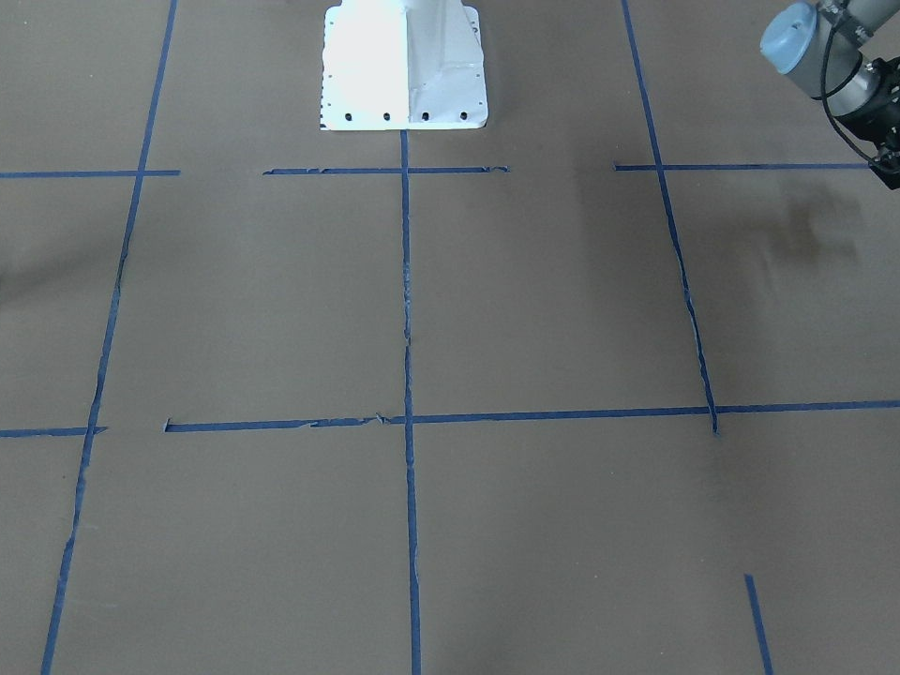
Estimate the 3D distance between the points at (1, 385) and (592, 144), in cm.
90.4
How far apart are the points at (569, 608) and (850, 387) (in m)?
0.493
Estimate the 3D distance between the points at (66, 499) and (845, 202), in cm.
117.9
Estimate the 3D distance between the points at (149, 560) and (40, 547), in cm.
12.8
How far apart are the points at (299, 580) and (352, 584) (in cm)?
6.1
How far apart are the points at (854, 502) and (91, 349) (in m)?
1.000
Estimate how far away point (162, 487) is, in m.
0.785
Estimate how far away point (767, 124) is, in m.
1.066
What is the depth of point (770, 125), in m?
1.067
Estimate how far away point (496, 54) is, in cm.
109.8
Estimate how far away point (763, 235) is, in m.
0.973
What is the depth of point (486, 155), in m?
1.015
